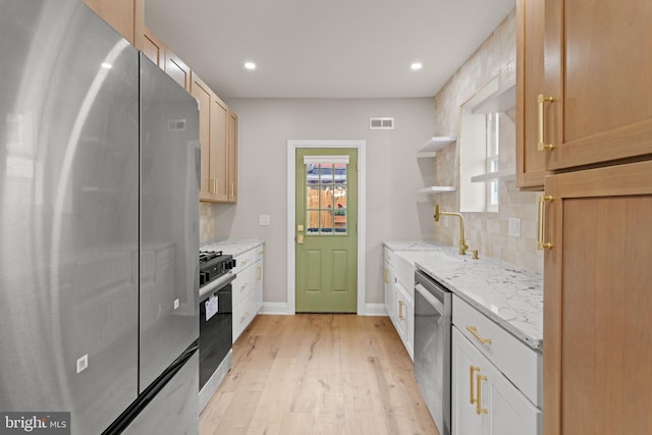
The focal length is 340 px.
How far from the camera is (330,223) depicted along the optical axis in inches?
166

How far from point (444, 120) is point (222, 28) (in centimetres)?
241

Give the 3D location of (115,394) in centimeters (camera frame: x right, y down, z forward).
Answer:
(-52, 44, 84)

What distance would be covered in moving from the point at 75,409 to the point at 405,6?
2.61 metres

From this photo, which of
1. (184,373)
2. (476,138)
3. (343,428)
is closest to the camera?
(184,373)

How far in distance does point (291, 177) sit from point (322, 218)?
62 cm

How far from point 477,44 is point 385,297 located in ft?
8.98

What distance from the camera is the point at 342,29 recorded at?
2572 mm

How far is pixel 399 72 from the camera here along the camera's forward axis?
3373mm

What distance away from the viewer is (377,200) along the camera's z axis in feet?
13.6

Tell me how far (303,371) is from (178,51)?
2865 millimetres

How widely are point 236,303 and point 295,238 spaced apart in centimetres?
135

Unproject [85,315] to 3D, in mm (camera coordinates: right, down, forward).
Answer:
(-513, 208, 729)

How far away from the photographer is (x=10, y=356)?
571 millimetres

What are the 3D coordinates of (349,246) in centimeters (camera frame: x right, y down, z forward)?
(29, 35, 421)

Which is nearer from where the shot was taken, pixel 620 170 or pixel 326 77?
pixel 620 170

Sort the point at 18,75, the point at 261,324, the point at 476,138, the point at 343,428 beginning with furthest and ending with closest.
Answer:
the point at 261,324 → the point at 476,138 → the point at 343,428 → the point at 18,75

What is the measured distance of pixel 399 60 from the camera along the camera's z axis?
3.10m

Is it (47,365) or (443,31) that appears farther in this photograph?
(443,31)

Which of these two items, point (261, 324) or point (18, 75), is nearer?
point (18, 75)

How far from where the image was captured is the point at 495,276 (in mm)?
1949

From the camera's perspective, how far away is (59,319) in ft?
2.18

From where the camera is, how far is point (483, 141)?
3098mm
